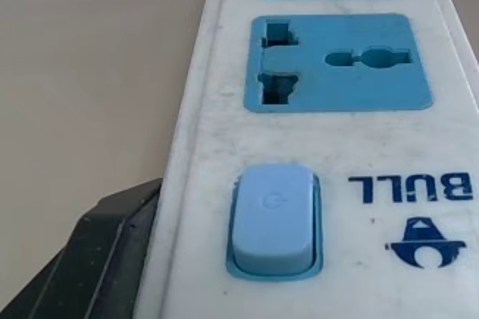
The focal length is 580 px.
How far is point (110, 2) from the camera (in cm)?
19.0
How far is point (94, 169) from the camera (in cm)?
13.1
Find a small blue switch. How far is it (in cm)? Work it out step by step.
Position in the image: (274, 227)
Endpoints: (231, 222), (318, 222)
Apparent span = 318 - 231 = 87 px
Real span ≈ 1.2 cm
Depth = focal length × real span / apparent span = 580 × 1.2 / 87 = 8.0 cm
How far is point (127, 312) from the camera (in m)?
0.071
